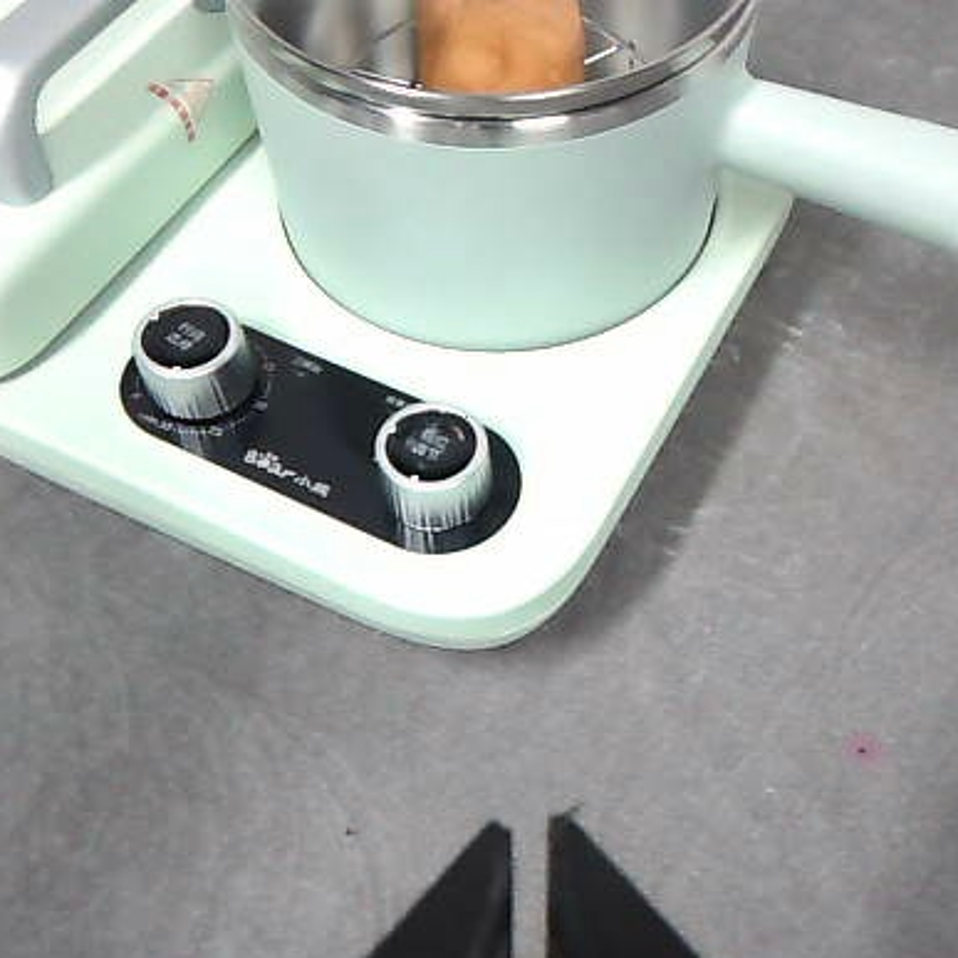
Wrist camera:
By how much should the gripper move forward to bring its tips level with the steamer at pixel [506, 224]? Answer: 0.229 meters along the approach axis.
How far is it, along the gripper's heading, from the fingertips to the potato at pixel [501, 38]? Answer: Around 0.251 meters forward.
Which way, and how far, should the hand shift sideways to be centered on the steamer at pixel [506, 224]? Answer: Should be 0.006 meters to the left.
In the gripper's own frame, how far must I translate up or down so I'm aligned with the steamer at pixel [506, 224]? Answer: It's 0.055 meters up.
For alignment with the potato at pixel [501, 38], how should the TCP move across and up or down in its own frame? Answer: The gripper should go 0.007 meters to the left and 0.103 meters up.
